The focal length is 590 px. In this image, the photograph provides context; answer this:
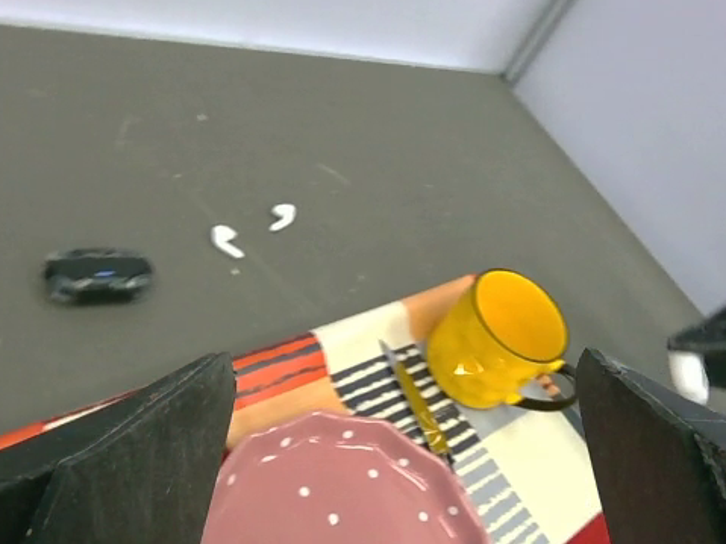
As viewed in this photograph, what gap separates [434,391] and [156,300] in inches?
8.81

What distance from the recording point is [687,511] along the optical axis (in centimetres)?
8.6

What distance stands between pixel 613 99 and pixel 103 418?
36.22 inches

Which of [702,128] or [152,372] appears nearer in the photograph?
[152,372]

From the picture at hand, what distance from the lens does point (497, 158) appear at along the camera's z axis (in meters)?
0.781

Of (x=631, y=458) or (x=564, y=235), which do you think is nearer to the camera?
(x=631, y=458)

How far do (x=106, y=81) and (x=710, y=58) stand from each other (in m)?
0.729

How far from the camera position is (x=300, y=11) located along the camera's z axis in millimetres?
726

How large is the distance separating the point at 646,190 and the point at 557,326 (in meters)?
0.489

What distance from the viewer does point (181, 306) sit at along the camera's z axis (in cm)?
43.6

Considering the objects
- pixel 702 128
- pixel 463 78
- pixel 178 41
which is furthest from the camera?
pixel 463 78

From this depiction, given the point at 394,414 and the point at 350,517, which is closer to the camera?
the point at 350,517

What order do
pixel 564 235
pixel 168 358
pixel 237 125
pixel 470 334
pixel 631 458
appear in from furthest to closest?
pixel 564 235 > pixel 237 125 > pixel 470 334 > pixel 168 358 > pixel 631 458

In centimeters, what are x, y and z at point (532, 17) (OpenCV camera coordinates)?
(26.9, -40.3, 92.9)

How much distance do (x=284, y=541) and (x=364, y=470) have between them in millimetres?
74

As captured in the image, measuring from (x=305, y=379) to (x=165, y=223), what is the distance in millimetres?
171

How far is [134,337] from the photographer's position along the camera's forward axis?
0.406 m

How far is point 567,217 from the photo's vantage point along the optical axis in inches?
30.00

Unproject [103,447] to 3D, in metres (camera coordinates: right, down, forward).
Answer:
(-0.039, 0.026, 0.090)

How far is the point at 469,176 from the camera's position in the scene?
0.718 m

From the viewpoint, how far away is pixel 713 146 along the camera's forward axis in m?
0.767

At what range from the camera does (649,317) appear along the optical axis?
0.690 m

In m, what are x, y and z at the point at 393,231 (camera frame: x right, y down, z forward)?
(0.031, -0.040, 0.591)
